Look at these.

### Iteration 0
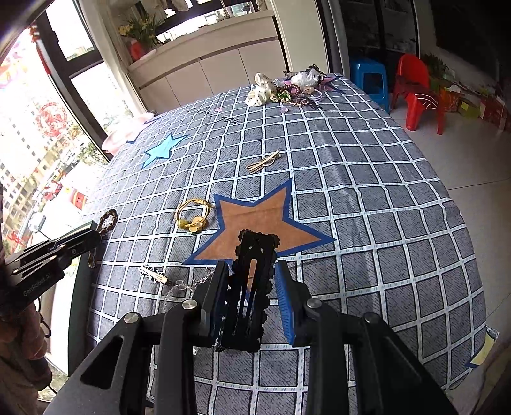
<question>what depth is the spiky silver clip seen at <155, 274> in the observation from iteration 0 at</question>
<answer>around 212 millimetres</answer>

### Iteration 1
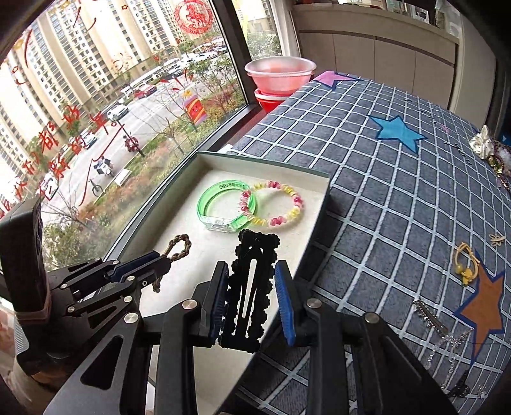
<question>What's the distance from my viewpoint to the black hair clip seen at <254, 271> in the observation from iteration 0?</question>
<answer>around 121 millimetres</answer>
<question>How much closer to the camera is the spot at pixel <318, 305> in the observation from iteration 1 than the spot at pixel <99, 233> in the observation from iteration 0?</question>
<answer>88 millimetres</answer>
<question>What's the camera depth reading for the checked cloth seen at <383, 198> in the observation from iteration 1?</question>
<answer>around 209 millimetres</answer>
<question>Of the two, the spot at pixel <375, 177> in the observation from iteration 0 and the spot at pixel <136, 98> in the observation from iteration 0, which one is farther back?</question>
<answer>the spot at pixel <136, 98> in the observation from iteration 0</answer>
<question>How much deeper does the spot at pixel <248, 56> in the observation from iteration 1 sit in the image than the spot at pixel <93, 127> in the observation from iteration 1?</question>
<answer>around 378 millimetres</answer>
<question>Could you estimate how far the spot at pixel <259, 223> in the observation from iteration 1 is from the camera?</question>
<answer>around 214 millimetres</answer>
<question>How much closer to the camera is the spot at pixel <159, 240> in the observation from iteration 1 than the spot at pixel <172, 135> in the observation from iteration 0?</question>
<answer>189 millimetres</answer>
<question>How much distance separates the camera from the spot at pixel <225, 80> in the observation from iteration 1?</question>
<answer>around 958 millimetres</answer>
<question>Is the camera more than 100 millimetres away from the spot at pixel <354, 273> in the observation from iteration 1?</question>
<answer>yep</answer>
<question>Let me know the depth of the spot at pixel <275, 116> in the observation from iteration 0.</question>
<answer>around 355 millimetres</answer>
